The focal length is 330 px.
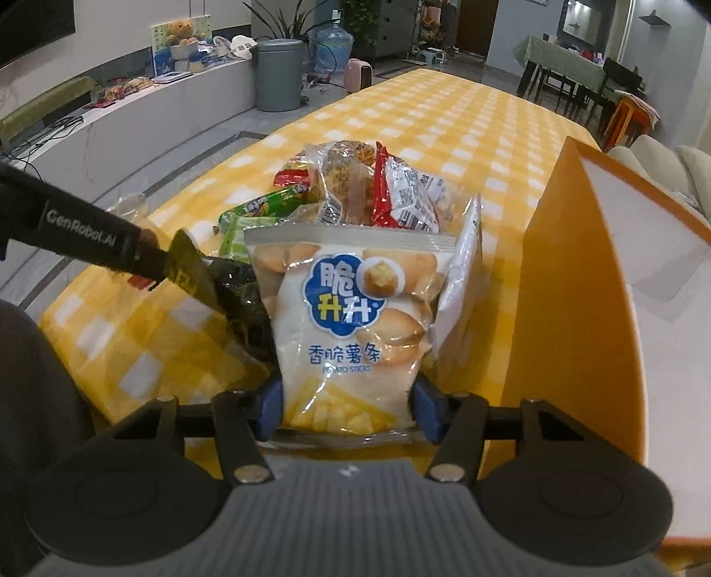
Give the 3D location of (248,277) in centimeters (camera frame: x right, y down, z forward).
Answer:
(-5.2, -1.1, 16.2)

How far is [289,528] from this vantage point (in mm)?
41

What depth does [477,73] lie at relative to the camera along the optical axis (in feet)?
10.648

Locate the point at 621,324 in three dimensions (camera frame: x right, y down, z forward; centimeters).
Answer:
(9.7, 0.9, 9.0)

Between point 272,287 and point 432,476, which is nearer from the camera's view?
point 432,476

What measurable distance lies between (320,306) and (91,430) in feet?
0.549

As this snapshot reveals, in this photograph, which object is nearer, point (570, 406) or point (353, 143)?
point (570, 406)

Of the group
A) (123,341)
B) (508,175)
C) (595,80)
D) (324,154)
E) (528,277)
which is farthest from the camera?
(595,80)

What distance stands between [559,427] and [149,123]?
1539mm

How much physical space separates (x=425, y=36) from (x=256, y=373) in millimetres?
5389

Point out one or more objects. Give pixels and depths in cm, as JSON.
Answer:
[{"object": "potato-stick bag", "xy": [350, 320], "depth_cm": 12.8}]

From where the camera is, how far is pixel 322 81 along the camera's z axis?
199.4 centimetres

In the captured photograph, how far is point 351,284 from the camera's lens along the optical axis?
0.433 ft

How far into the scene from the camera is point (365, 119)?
0.457m

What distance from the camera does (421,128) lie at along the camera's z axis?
1.497 ft

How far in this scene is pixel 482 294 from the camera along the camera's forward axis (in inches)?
9.55

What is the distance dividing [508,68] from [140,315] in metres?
5.263

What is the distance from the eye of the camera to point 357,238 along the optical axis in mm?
138
